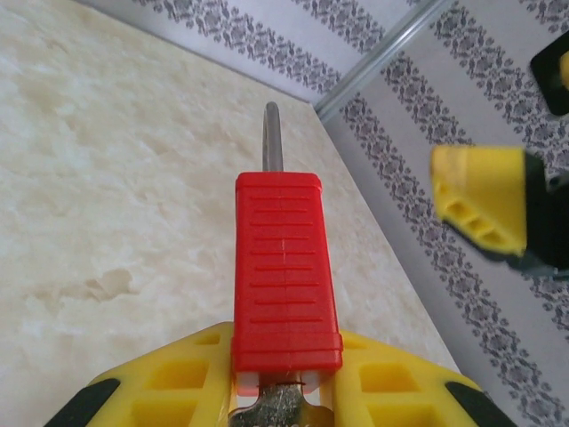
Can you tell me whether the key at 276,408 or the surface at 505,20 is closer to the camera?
key at 276,408
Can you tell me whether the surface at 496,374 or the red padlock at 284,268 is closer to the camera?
red padlock at 284,268
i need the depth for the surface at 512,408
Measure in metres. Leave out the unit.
0.641
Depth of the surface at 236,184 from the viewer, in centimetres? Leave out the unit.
8.3
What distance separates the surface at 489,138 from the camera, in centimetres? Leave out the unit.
68.0
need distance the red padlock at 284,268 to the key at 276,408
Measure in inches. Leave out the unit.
1.1
